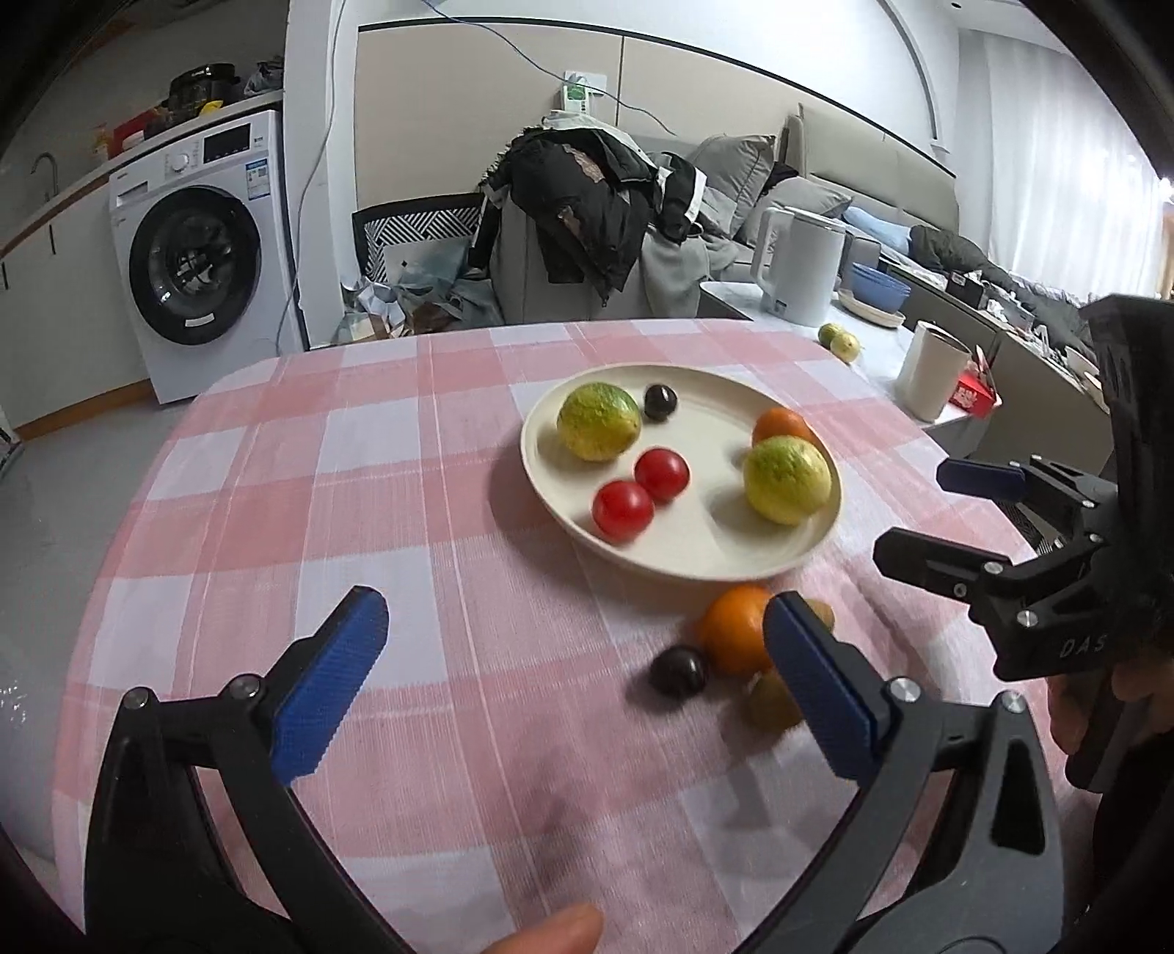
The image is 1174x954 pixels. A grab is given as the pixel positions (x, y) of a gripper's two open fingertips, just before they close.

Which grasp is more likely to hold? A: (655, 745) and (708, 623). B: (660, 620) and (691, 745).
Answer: B

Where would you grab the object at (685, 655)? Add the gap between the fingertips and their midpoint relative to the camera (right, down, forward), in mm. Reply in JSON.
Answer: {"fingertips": [[663, 620], [688, 744]], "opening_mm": 63, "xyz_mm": [45, 96, 180]}

